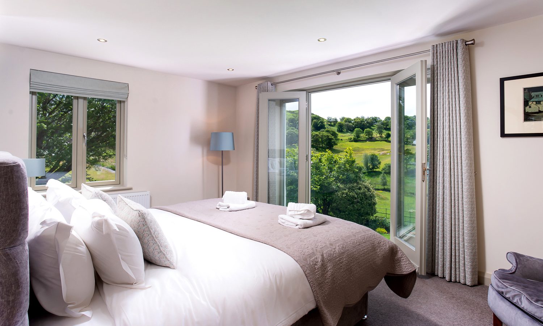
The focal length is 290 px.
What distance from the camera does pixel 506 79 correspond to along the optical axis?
104 inches

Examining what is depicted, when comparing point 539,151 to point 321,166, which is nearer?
point 539,151

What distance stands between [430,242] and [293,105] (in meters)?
2.62

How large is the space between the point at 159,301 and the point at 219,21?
7.81 ft

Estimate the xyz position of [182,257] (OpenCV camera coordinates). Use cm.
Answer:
(-48, 51, 158)

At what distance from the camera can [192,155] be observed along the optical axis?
478 cm

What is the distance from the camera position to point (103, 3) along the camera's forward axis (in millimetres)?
2318

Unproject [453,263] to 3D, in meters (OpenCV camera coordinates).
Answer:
(1.76, 0.97, 2.82)

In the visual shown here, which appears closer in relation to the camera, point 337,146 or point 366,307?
point 366,307

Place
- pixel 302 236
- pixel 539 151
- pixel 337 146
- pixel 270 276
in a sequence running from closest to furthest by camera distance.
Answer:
pixel 270 276 < pixel 302 236 < pixel 539 151 < pixel 337 146

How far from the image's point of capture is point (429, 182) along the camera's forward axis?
3018mm

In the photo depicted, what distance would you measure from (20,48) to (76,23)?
119 centimetres

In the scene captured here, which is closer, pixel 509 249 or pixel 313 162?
pixel 509 249

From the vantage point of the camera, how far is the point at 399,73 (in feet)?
10.9

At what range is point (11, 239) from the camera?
0.82m

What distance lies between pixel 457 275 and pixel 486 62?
6.69 feet

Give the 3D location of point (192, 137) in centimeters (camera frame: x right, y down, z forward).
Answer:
(-129, -42, 478)

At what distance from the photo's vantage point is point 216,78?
473 centimetres

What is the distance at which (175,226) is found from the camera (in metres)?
2.19

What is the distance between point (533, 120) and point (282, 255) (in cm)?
254

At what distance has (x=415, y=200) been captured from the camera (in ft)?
9.98

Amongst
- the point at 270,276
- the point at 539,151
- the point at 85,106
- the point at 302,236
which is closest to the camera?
the point at 270,276

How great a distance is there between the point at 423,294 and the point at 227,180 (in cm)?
352
